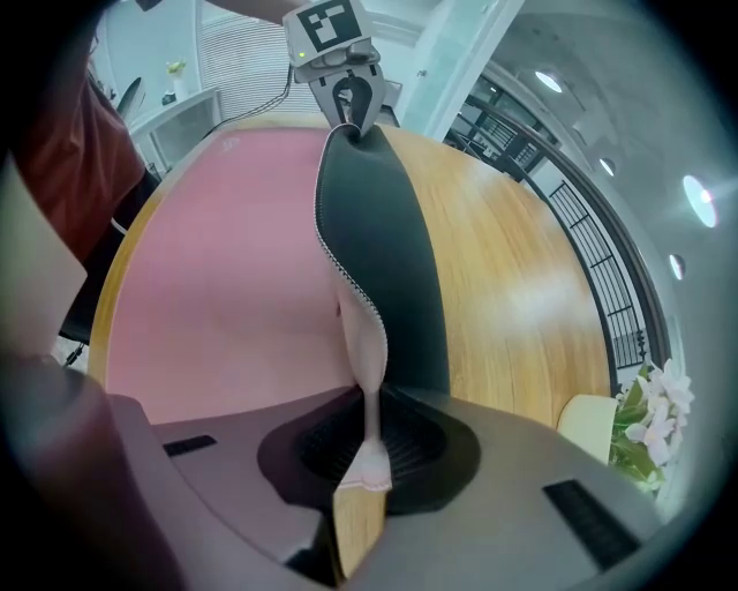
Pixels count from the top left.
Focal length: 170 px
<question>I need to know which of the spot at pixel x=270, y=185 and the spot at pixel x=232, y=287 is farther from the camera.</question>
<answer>the spot at pixel x=270, y=185</answer>
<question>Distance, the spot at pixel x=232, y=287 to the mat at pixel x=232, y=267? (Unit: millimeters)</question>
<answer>roughly 22mm</answer>
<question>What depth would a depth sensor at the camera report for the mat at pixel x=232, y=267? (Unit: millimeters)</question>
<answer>roughly 139mm</answer>
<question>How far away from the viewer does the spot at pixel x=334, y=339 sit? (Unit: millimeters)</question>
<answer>roughly 131mm</answer>
